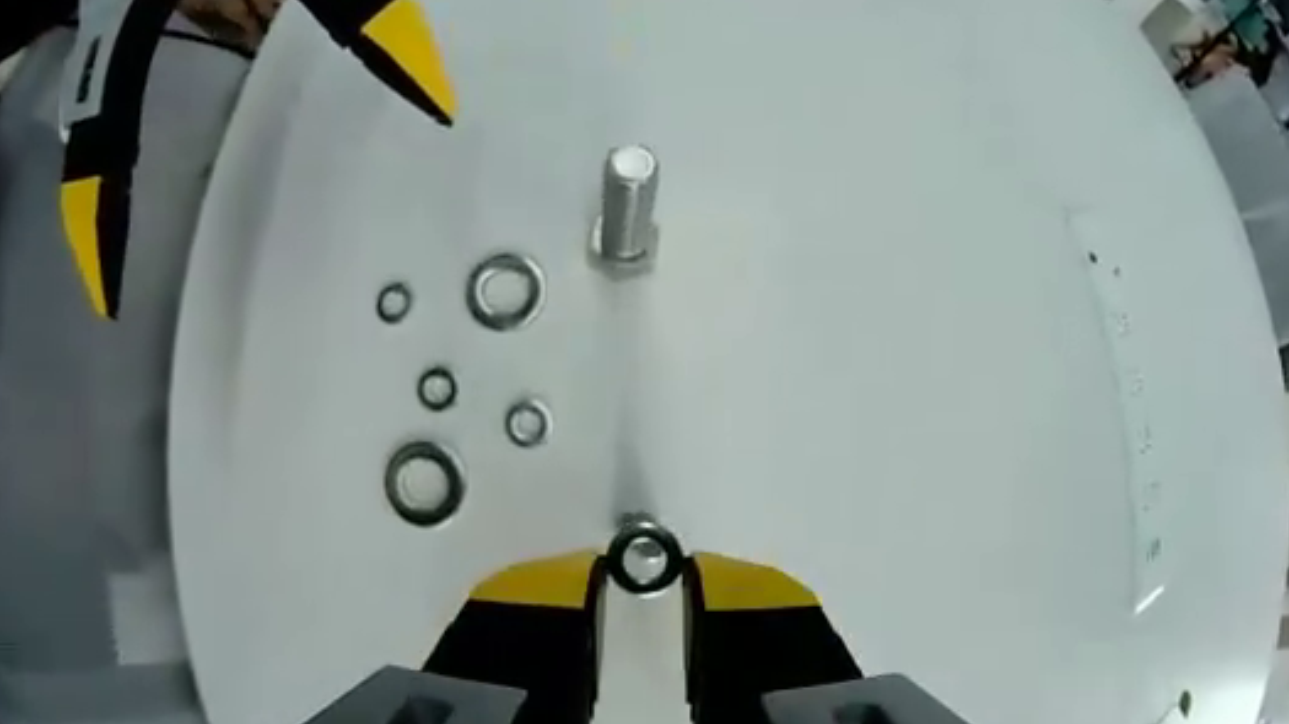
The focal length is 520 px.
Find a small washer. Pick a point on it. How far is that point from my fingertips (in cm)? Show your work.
Where the fingertips would meet: pixel (640, 566), depth ≈ 12.5 cm
Small washer: pixel (504, 266), depth ≈ 22.7 cm
Ahead = object depth - fingertip depth = 22.7 - 12.5 = 10.2 cm
Right of the fingertips ≈ -5.8 cm
Down from the fingertips ≈ -8.9 cm
Straight-line distance = sqrt(ahead^2 + right^2 + down^2) = sqrt(10.2^2 + (-5.8)^2 + (-8.9)^2) = 14.7 cm
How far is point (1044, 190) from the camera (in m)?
0.268
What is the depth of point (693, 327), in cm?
22.3
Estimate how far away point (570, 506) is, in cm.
19.8
